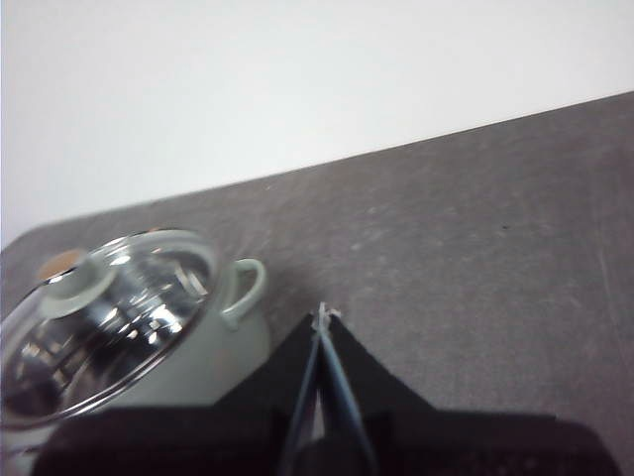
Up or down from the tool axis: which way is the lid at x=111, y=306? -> down
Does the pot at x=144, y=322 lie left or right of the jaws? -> left
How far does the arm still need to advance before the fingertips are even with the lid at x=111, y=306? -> 313 mm
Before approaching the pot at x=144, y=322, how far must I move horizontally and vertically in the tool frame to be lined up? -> left by 200 mm and down by 196 mm
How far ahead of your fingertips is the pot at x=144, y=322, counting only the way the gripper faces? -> 314 mm
